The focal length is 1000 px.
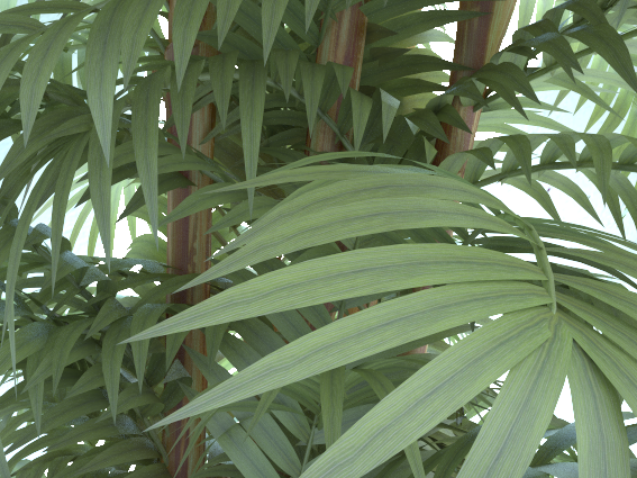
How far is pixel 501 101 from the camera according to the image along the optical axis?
2.10ft

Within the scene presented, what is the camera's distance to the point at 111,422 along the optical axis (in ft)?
1.94

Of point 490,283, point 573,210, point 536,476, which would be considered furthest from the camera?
point 573,210

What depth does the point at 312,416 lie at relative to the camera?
58cm

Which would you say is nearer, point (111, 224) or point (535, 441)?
point (535, 441)

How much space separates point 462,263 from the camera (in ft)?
0.77

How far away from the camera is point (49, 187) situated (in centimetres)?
55

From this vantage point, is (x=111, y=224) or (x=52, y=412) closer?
(x=52, y=412)

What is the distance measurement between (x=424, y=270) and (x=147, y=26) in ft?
0.78

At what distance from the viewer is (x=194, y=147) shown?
0.62 meters

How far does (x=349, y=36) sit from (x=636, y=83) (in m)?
0.19

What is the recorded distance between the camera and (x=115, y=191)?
963 millimetres

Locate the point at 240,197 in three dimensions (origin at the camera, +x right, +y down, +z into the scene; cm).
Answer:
(-4, -2, 52)

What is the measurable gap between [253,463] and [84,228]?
133cm

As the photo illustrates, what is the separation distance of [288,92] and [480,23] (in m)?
0.18

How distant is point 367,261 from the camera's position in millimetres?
224

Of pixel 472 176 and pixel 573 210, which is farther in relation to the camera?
pixel 573 210

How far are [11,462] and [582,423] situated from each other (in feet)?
1.63

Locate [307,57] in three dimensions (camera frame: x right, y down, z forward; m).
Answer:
(-0.01, -0.12, 0.64)

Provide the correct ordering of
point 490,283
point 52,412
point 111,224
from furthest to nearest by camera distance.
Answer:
point 111,224
point 52,412
point 490,283

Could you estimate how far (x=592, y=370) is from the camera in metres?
0.21

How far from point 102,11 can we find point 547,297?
0.28m

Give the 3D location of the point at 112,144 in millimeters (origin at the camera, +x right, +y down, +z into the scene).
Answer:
(-91, -42, 441)
